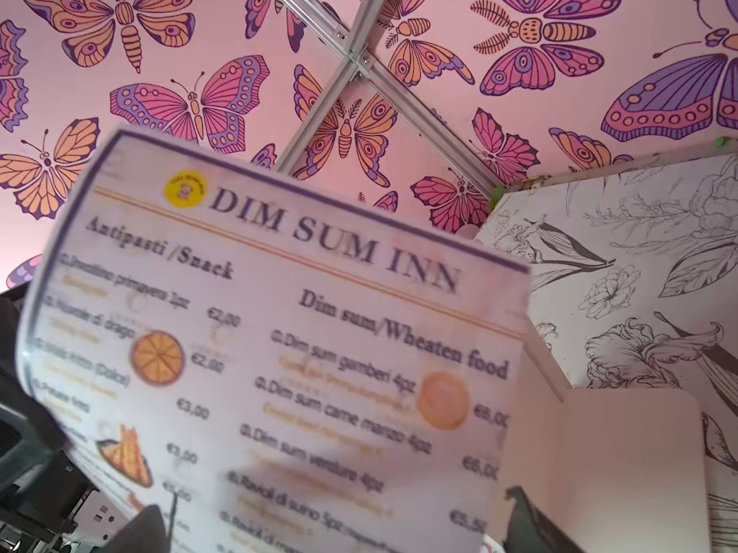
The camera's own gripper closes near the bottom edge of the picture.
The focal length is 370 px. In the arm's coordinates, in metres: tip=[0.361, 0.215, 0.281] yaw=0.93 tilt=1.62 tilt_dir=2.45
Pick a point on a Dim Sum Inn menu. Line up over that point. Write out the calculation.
Dim Sum Inn menu: pixel (283, 390)
Where the gripper would land: (335, 527)
Offset right in the image ≈ 0.017 m (measured parallel to the ground, though from here the point appears left of the landing spot)
Offset up in the image ≈ 0.009 m
Image right, in the arm's axes = (cos(yaw), sin(yaw)) = (cos(0.93), sin(0.93)) = (0.598, 0.802)
Image up, in the arm's axes = (-sin(yaw), cos(yaw)) = (-0.802, 0.598)
Move = offset right · image right + offset up · image up = 0.017 · (0.598, 0.802) + 0.009 · (-0.802, 0.598) = (0.003, 0.019) m
Target = tip + move = (0.361, 0.215) + (0.003, 0.019) = (0.364, 0.234) m
Length of the move = √(0.003² + 0.019²) = 0.019 m
Already lined up (within 0.02 m)? 0.019 < 0.02, so yes
